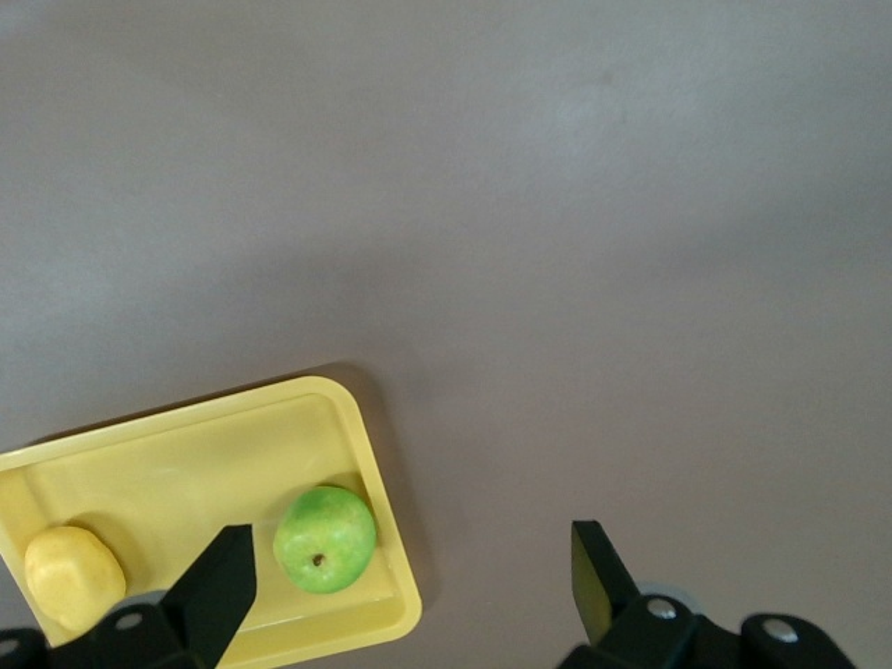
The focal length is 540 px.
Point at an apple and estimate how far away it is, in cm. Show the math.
Location: (325, 538)
Edges: (296, 586), (356, 495)
Size in pixels = sqrt((356 - 296)^2 + (586 - 495)^2) = 109 px
Physical size: about 8.3 cm
Depth = focal length * physical size / size in pixels = 540 * 8.3 / 109 = 41.1 cm
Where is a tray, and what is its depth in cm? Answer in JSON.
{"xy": [181, 460], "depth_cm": 46.7}
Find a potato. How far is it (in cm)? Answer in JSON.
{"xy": [73, 572], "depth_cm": 44.2}
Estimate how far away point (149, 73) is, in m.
0.392
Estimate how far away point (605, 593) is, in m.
0.114
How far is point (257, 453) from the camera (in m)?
0.468
